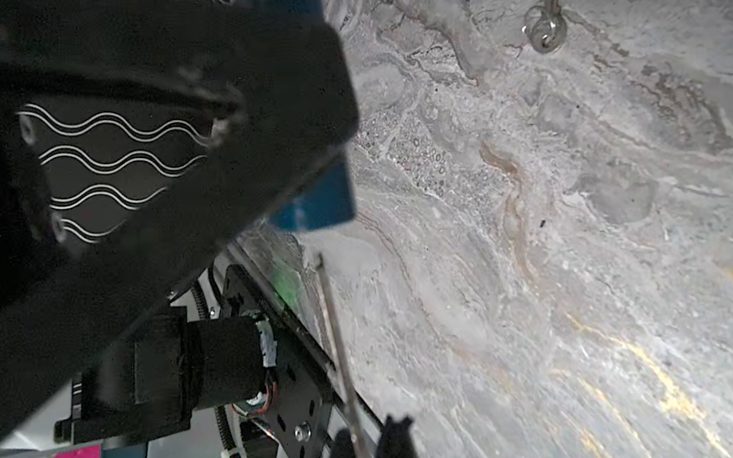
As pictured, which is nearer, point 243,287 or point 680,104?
point 680,104

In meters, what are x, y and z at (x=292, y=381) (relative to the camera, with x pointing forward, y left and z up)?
(0.399, 0.056, -0.105)

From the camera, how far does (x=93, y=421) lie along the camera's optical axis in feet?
1.11

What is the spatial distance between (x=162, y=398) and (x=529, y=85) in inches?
12.08

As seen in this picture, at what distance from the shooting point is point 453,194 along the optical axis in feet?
0.89

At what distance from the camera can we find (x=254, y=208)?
0.06 metres

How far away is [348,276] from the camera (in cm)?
35.6

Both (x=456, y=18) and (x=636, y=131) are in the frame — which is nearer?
(x=636, y=131)

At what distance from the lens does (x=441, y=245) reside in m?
0.28

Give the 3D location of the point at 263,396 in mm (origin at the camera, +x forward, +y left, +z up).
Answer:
(424, 82, -122)

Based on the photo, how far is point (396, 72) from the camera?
1.018 feet

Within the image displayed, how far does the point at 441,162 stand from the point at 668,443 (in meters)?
0.15

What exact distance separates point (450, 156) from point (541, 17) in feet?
0.27

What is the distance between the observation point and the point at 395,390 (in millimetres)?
315

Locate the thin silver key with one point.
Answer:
(339, 352)

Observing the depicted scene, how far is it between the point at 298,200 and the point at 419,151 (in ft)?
0.75

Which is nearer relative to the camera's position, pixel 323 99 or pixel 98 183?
pixel 323 99

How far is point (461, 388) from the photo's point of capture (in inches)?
10.68
